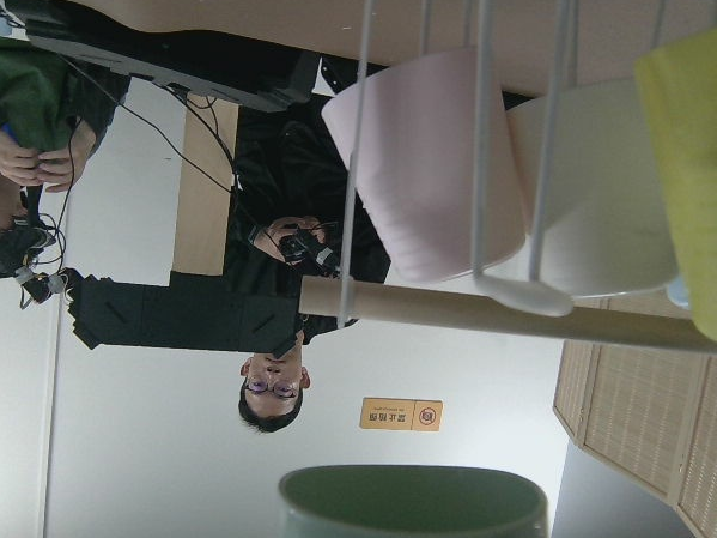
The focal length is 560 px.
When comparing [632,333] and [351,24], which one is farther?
[351,24]

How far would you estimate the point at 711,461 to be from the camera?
4.872 ft

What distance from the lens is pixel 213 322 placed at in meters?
1.108

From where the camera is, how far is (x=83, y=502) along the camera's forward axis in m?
2.482

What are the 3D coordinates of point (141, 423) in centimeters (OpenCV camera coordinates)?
(-96.1, 68.5, 246.9)

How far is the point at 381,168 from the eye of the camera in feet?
0.713

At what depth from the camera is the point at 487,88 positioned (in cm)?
16.6

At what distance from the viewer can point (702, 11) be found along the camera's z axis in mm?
315

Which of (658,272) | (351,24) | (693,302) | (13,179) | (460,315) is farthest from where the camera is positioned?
(13,179)

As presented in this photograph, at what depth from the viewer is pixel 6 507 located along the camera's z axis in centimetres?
243.6

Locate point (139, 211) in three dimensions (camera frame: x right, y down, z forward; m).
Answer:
(-0.926, -0.243, 2.366)

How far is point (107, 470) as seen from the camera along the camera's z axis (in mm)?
2476

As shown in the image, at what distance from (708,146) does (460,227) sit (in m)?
0.092

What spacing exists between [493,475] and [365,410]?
2519 mm

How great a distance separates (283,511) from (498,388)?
9.052ft

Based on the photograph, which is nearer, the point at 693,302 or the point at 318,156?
the point at 693,302

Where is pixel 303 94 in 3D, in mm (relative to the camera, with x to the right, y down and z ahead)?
(-56, -177, 566)

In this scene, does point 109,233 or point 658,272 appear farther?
point 109,233

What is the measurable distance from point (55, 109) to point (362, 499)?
4.295 feet

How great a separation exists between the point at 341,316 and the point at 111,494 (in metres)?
2.744

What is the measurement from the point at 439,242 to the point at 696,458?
5.559 feet

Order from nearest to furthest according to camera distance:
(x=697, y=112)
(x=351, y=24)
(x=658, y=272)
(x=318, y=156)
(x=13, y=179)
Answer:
1. (x=697, y=112)
2. (x=658, y=272)
3. (x=351, y=24)
4. (x=13, y=179)
5. (x=318, y=156)

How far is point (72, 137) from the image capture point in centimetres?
122.3
